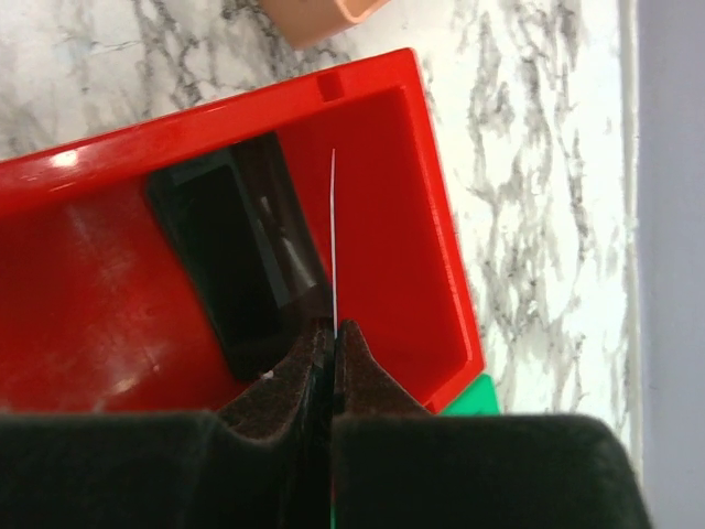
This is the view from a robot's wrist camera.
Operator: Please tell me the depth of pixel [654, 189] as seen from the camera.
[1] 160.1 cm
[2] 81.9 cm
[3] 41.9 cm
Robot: [3]
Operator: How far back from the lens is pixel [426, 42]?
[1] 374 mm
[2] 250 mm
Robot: [2]
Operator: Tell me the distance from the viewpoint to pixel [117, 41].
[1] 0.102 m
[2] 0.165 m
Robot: [2]
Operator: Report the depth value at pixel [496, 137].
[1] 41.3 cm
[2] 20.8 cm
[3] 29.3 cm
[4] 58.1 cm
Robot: [3]
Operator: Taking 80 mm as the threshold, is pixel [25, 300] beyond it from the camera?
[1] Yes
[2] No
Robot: [1]
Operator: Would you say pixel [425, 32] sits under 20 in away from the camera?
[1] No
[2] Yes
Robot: [2]
